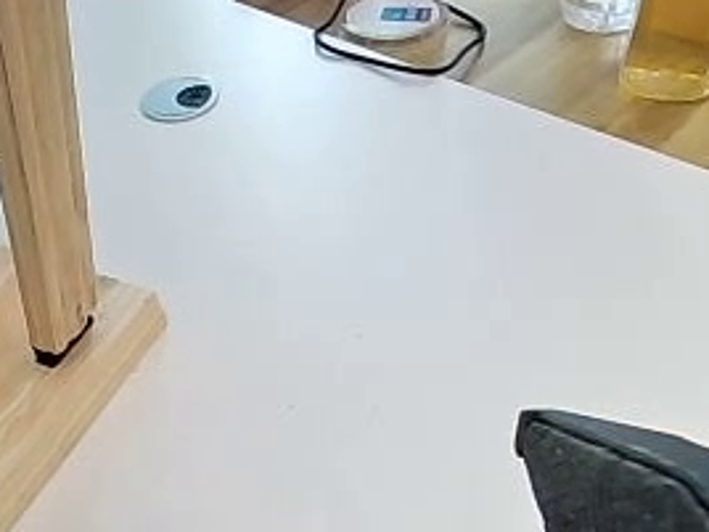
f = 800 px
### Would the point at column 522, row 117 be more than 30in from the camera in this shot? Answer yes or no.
no

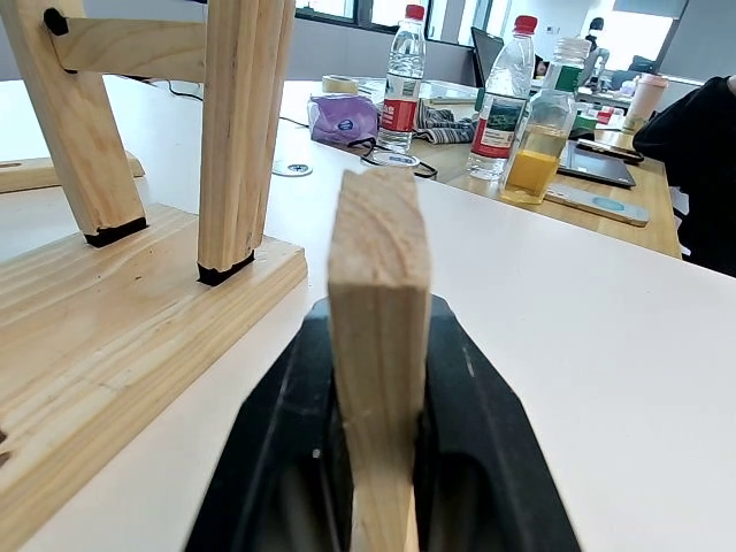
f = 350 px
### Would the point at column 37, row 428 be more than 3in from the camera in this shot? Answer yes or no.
yes

